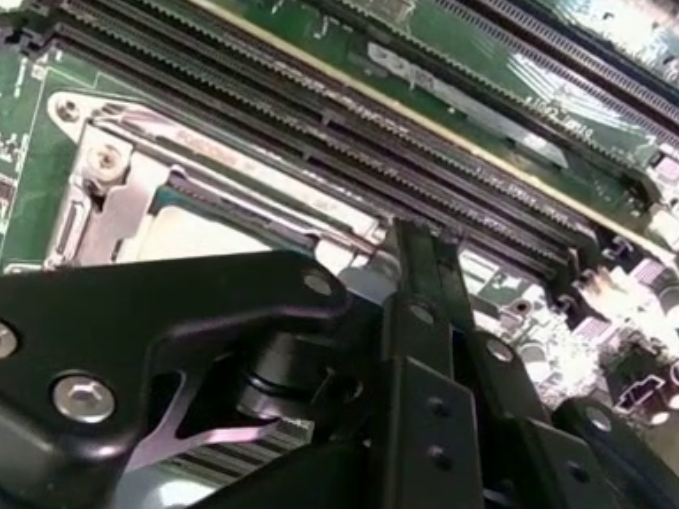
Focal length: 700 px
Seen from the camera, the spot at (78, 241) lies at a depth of 18.2 cm.
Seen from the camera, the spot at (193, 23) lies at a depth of 15.4 cm.
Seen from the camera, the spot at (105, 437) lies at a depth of 6.9 cm.
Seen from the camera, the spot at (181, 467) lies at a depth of 24.0 cm.
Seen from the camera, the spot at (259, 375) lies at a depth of 10.7 cm.
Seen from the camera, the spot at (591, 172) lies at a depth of 15.3 cm.
